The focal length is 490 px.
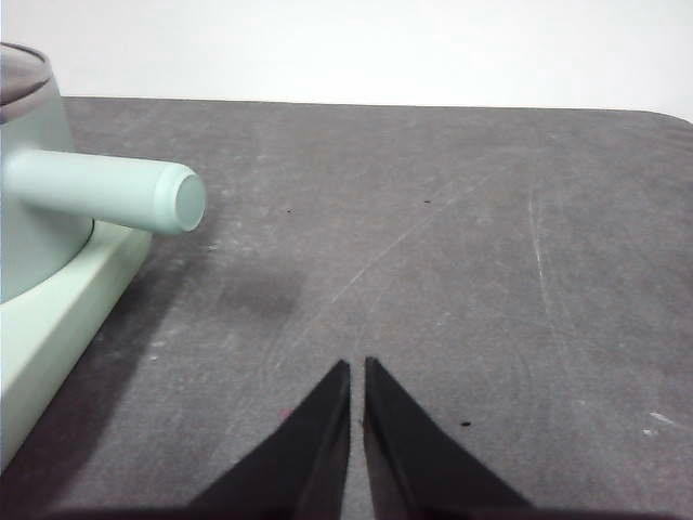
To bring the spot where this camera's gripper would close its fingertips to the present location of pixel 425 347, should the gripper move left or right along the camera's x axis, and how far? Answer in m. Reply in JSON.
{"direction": "right", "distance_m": 0.041}

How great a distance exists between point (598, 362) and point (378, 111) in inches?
18.28

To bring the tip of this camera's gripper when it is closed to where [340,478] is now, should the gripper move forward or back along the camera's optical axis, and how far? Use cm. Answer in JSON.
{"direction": "back", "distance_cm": 2.1}

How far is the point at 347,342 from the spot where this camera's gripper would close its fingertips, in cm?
17.0

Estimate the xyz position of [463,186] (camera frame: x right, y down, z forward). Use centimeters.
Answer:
(10.5, -6.9, 46.9)

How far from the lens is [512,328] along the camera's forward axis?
305 millimetres

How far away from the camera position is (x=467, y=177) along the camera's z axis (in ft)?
1.602

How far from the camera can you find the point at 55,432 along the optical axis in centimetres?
23.6

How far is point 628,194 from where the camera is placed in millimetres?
463

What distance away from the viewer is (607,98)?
659 millimetres

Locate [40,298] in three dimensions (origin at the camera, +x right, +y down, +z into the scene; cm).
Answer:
(-15.1, 1.9, 23.5)

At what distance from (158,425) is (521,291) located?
23.9cm

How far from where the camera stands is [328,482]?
87mm

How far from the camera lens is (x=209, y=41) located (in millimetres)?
642

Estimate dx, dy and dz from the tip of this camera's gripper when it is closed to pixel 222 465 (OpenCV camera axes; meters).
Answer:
(-0.062, 0.065, 0.101)

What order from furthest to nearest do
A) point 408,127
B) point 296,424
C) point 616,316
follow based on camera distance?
point 408,127 > point 616,316 > point 296,424

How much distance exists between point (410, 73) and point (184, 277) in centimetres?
45.2

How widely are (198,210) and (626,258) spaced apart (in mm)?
317

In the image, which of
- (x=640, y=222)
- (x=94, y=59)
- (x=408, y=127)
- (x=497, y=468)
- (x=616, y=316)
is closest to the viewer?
(x=497, y=468)

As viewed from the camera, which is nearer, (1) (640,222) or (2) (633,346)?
(2) (633,346)

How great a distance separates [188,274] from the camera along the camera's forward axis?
1.131ft

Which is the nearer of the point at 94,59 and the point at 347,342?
the point at 347,342

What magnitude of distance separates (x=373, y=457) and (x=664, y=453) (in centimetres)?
20.0

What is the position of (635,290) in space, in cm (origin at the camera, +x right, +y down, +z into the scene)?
(19.4, 2.2, 34.0)

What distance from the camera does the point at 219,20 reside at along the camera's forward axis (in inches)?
24.75

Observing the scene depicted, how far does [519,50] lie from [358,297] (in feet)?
1.551

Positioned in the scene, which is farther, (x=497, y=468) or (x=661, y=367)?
(x=661, y=367)
